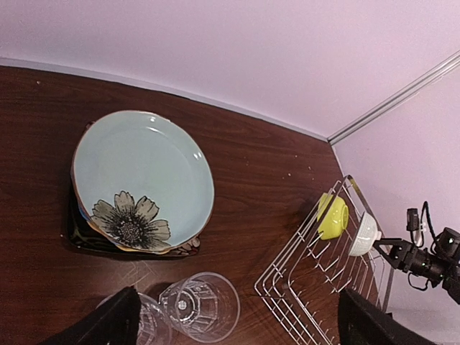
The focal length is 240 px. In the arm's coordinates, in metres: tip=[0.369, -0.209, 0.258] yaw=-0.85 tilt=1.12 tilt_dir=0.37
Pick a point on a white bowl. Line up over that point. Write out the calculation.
White bowl: at (142, 179)
Where the gripper would land: (126, 305)
Offset right in the picture ≈ -0.019 m (measured in the arm's xy plane; from this camera angle, the point appears right of the landing spot)
Offset up in the picture ≈ 0.157 m
Picture right, in the arm's axes = (cos(yaw), sin(yaw)) = (cos(-0.85), sin(-0.85)) = (0.660, -0.751)
Picture up, in the arm's axes = (-sin(yaw), cos(yaw)) = (0.751, 0.660)
Move = offset right × picture right + offset up × picture up = -0.019 × (0.660, -0.751) + 0.157 × (0.751, 0.660) = (0.105, 0.118) m
Goal = tip + move = (0.369, -0.209) + (0.105, 0.118) = (0.474, -0.091) m
Length of the move = √(0.105² + 0.118²) = 0.158 m
Lined up to begin with (within 0.02 m)? 0.158 ≥ 0.02, so no
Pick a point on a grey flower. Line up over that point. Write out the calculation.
Grey flower: at (128, 223)
Where the gripper would land: (126, 305)
Offset right in the picture ≈ -0.025 m
Offset up in the picture ≈ 0.094 m
Picture right, in the arm's axes = (cos(yaw), sin(yaw)) = (cos(-0.85), sin(-0.85)) = (0.660, -0.751)
Picture up, in the arm's axes = (-sin(yaw), cos(yaw)) = (0.751, 0.660)
Move = offset right × picture right + offset up × picture up = -0.025 × (0.660, -0.751) + 0.094 × (0.751, 0.660) = (0.054, 0.081) m
Goal = tip + move = (0.369, -0.209) + (0.054, 0.081) = (0.423, -0.128) m
Length of the move = √(0.054² + 0.081²) = 0.097 m
Lined up to begin with (within 0.02 m)? 0.097 ≥ 0.02, so no
